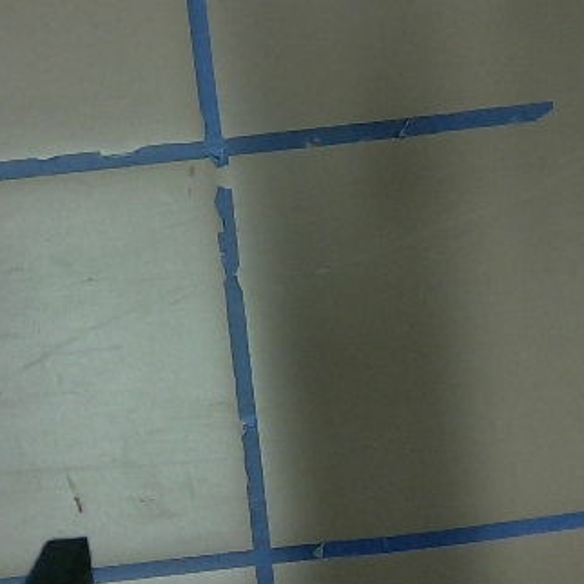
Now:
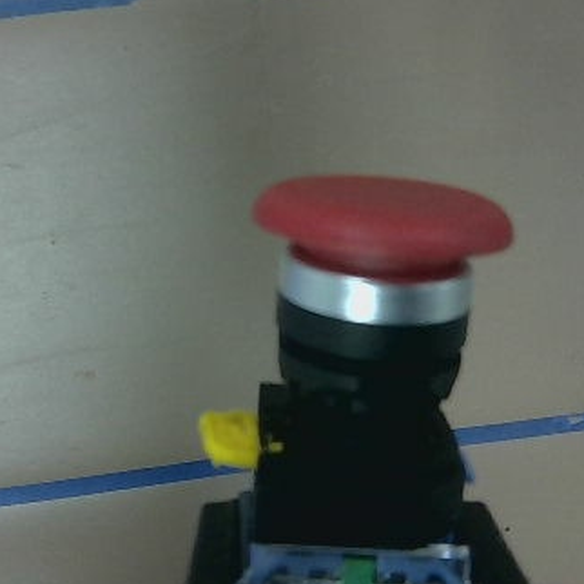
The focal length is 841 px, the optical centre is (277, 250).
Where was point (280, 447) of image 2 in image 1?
moved
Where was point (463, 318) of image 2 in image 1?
moved
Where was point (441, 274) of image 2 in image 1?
moved
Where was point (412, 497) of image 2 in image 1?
out of view
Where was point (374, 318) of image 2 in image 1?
out of view
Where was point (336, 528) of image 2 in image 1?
out of view
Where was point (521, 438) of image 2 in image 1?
out of view
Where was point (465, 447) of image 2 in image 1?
out of view
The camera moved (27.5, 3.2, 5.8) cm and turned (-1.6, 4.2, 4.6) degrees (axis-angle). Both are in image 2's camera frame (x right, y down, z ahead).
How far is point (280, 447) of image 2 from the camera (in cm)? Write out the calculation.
Same point in image 1: it moved, so can't triangulate
Depth by eye ~ 14.2 cm
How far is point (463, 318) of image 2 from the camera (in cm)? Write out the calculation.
Same point in image 1: it moved, so can't triangulate
Depth by eye ~ 14.2 cm
